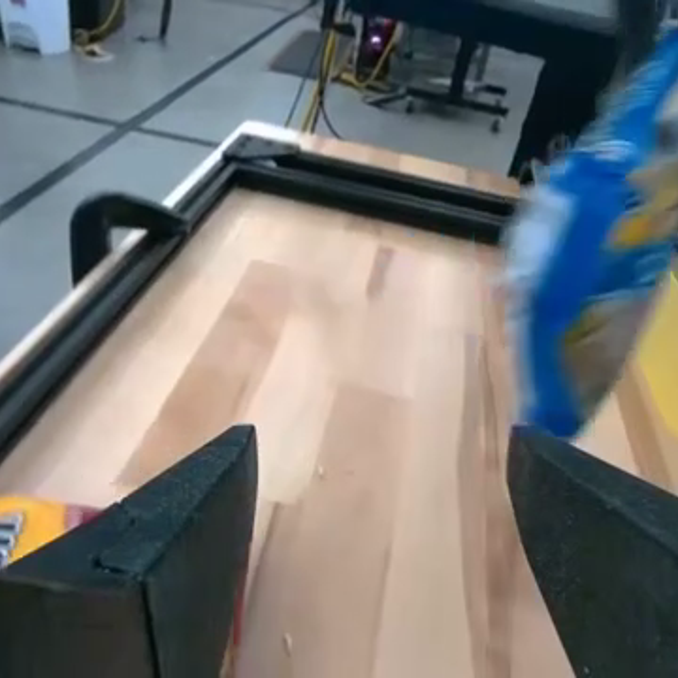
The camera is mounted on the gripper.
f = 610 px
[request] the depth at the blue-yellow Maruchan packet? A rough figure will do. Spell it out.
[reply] seven inches
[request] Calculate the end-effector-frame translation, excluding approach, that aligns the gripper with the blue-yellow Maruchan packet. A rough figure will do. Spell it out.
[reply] right three inches, up one inch
